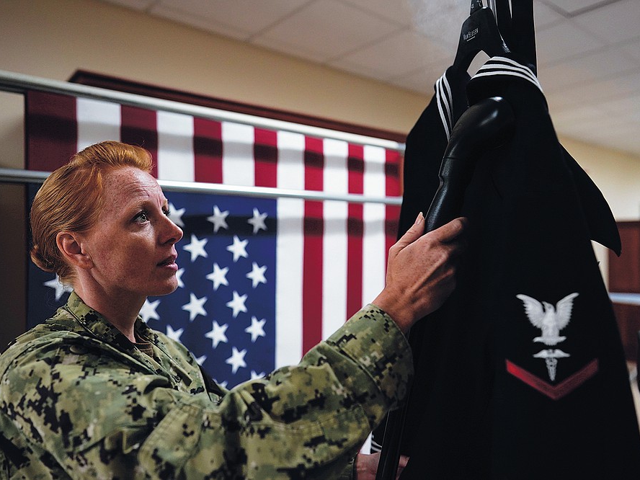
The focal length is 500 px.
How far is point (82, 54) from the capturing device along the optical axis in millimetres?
2297

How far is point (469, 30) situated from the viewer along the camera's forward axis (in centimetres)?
78

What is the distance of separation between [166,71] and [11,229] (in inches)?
43.7

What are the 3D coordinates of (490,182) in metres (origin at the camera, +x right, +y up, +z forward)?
(0.24, 0.08, 0.70)

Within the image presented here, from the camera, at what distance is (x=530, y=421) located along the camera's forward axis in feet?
1.77

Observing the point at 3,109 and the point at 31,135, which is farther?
the point at 3,109

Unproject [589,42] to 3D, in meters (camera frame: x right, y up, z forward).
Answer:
(1.64, 1.20, 3.09)

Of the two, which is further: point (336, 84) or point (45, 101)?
point (336, 84)

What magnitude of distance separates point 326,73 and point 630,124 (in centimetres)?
373

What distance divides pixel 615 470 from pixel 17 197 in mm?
2120

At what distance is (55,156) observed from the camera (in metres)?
1.49

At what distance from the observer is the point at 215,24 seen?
265 cm

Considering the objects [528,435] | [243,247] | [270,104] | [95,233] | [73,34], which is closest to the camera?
[528,435]

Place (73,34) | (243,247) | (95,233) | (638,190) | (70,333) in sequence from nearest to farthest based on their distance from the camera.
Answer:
1. (70,333)
2. (95,233)
3. (243,247)
4. (73,34)
5. (638,190)

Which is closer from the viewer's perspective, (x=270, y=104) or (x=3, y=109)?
(x=3, y=109)

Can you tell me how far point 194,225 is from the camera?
170 cm

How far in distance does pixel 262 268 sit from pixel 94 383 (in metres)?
1.22

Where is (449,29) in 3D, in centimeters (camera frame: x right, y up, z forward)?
(25, 40, 96)

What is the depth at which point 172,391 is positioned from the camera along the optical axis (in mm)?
668

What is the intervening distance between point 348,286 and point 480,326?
4.64ft

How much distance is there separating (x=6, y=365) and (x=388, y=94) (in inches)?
134

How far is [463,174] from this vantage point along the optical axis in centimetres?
67

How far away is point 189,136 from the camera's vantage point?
1.74m
